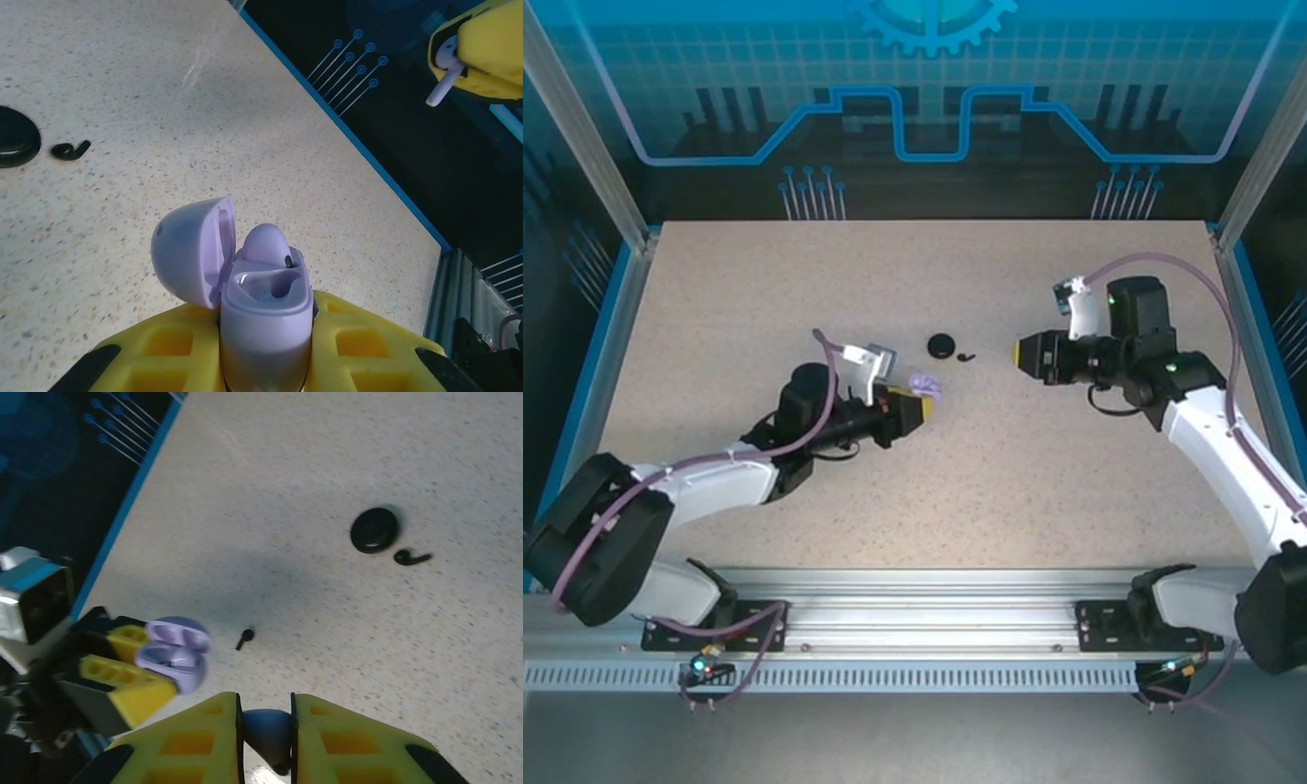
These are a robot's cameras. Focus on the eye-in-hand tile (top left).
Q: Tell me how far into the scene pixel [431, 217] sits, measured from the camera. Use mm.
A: 655
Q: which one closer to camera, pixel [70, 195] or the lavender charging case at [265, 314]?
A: lavender charging case at [265, 314]
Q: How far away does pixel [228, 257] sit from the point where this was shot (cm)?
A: 8.4
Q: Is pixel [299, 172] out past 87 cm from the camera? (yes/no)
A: No.
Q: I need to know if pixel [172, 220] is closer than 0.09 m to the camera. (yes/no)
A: Yes.
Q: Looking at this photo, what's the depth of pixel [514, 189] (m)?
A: 0.564
